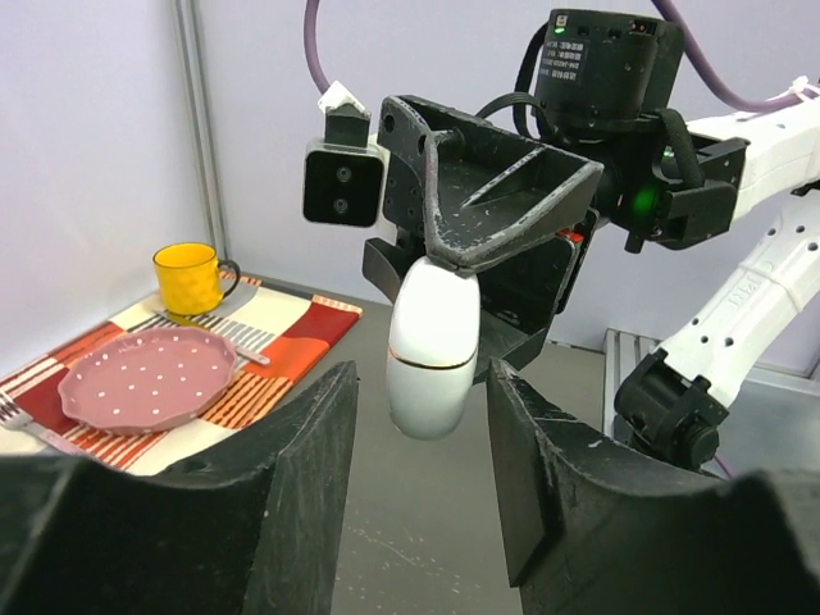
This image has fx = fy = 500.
What's the fingertip-to-target distance if the target is the white earbud seen at x=437, y=313, in centimeters?
3.3 centimeters
